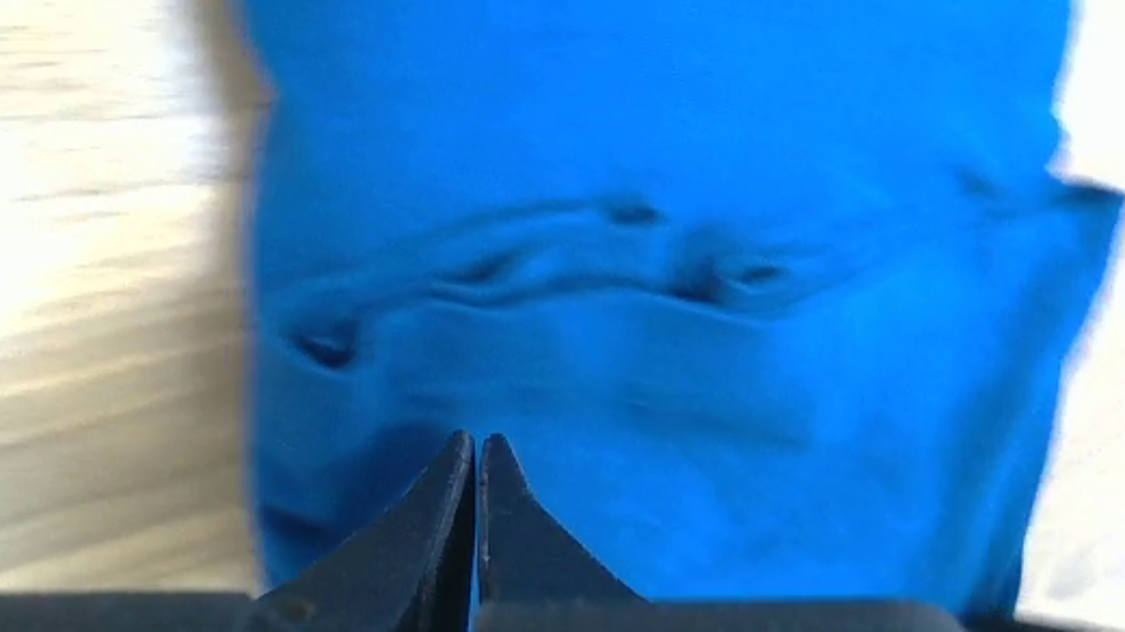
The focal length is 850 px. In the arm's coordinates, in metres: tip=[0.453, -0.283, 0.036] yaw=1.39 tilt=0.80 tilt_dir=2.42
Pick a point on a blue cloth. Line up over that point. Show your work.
Blue cloth: pixel (657, 184)
Spot straight below the gripper: (446, 434)
Error right in the picture ≈ 0.046 m
Error up in the picture ≈ 0.046 m
Picture right, in the arm's axes = (cos(yaw), sin(yaw)) = (cos(1.39), sin(1.39)) = (0.180, 0.984)
Picture up, in the arm's axes = (-sin(yaw), cos(yaw)) = (-0.984, 0.180)
Move = error right * picture right + error up * picture up = 0.046 * (0.180, 0.984) + 0.046 * (-0.984, 0.180) = (-0.037, 0.054) m
Target = tip + move = (0.453, -0.283) + (-0.037, 0.054) = (0.416, -0.229) m
Distance to move = sqrt((-0.037)^2 + 0.054^2) = 0.065 m
Already lined up (within 0.02 m)? 0.065 >= 0.02, so no
